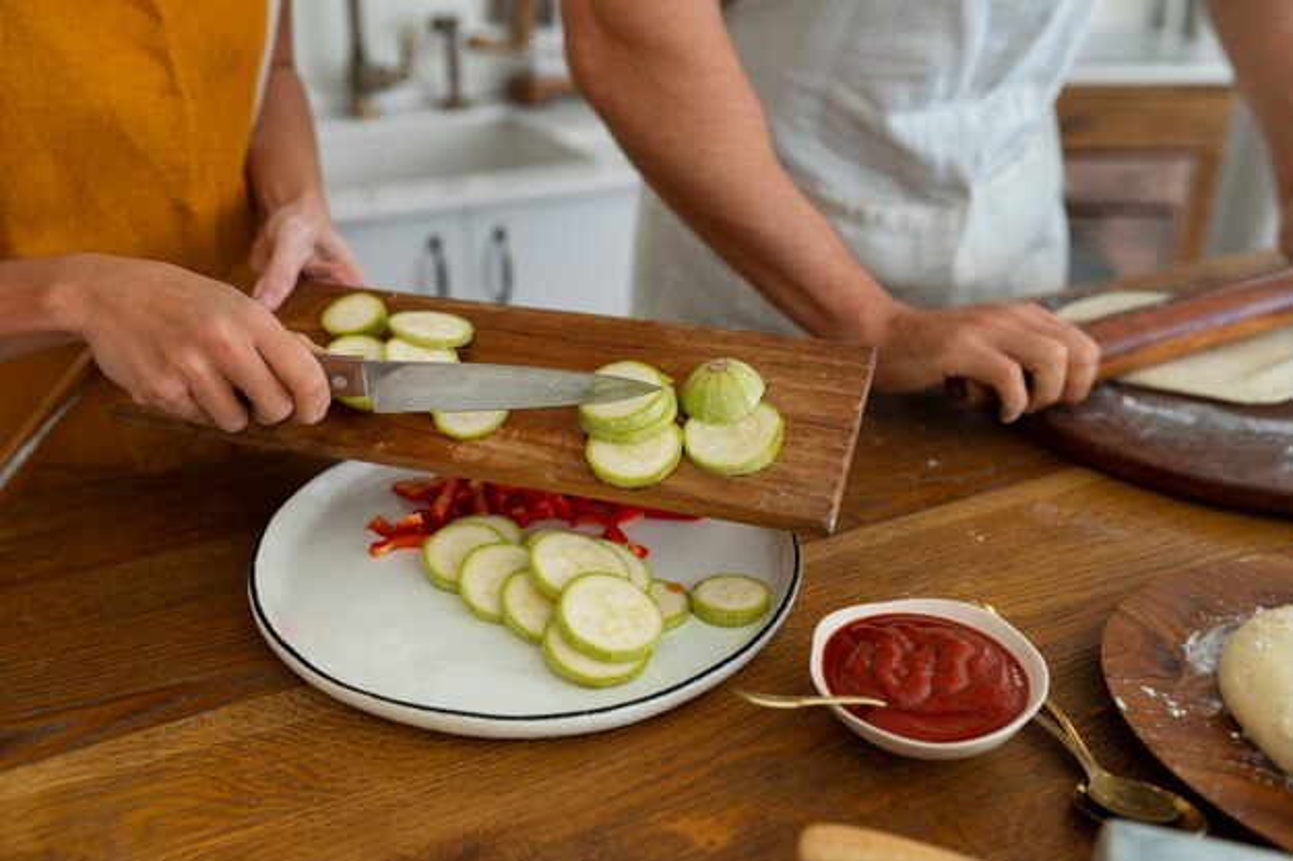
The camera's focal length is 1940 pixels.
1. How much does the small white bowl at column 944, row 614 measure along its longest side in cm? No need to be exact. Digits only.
12
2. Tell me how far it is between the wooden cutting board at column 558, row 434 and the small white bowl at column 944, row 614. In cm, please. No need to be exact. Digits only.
23
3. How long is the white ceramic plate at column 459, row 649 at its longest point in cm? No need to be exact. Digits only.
26
